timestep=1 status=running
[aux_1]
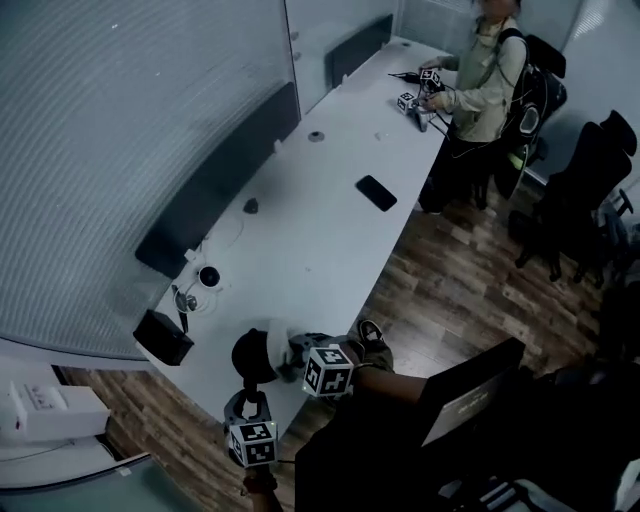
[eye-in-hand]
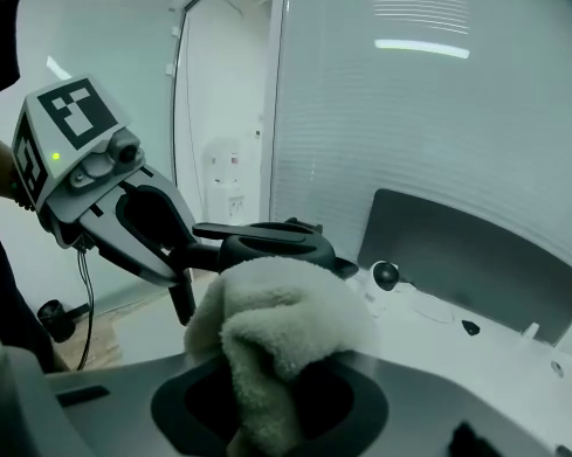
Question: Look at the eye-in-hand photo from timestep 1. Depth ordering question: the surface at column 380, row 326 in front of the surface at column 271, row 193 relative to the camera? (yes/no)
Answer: yes

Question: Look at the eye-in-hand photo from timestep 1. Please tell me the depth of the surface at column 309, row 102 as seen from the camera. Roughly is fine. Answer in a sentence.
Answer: I'd say 53 cm.

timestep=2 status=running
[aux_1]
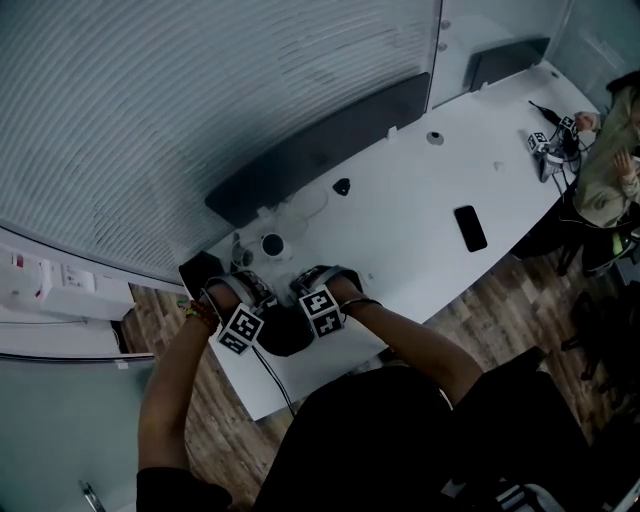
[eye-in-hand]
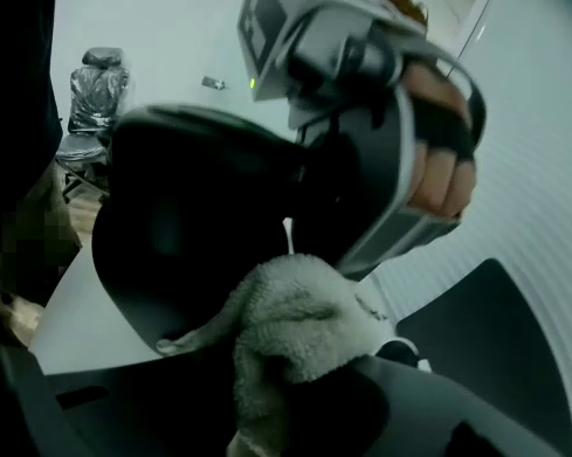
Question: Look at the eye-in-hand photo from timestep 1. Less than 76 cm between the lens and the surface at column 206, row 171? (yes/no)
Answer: no

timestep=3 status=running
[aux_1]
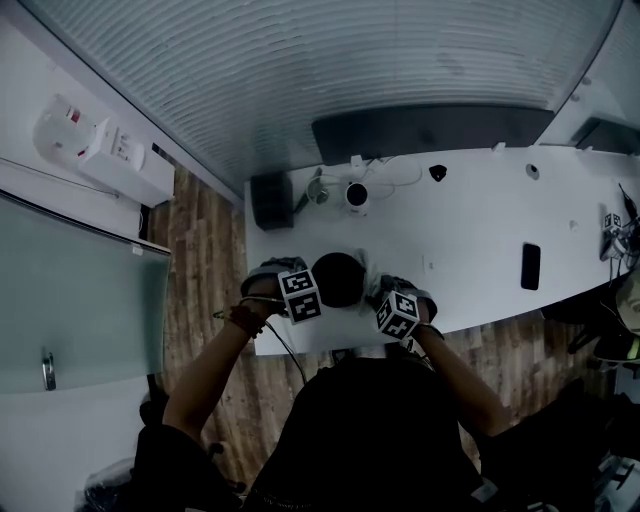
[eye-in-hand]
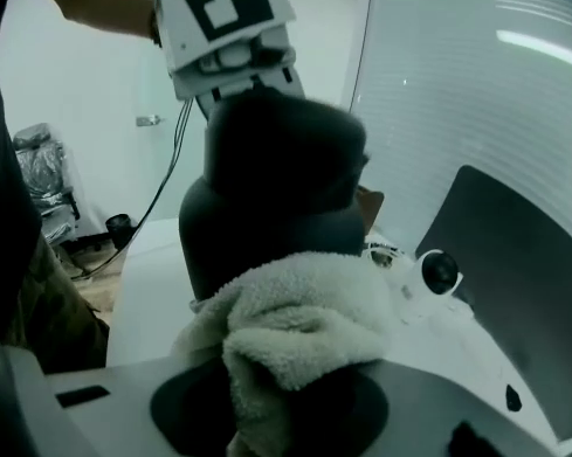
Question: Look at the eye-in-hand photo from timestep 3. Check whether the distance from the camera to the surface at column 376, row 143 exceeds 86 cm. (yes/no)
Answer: no

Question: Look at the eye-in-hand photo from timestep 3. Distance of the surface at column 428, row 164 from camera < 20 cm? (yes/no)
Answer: no

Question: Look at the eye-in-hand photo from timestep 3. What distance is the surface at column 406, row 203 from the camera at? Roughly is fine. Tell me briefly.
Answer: Approximately 42 cm.

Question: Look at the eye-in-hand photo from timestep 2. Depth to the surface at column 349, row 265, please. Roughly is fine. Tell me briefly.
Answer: Around 9 cm.

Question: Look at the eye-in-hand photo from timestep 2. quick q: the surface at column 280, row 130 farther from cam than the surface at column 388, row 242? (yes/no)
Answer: yes

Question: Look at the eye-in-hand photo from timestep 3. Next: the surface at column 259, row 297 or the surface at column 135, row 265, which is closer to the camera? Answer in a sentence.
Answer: The closer one is the surface at column 259, row 297.

